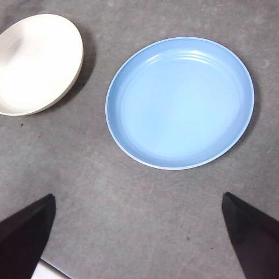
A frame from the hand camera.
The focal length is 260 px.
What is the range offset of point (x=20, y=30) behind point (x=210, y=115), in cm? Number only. 13.3
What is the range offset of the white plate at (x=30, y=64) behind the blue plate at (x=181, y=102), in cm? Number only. 9.5
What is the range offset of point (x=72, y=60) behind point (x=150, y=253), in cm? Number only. 12.4
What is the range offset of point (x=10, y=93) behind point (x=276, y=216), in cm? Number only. 14.8
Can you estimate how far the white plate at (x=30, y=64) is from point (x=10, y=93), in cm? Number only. 6.5
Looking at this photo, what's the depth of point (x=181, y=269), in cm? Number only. 30.6
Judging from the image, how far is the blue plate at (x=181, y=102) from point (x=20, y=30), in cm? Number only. 34.1
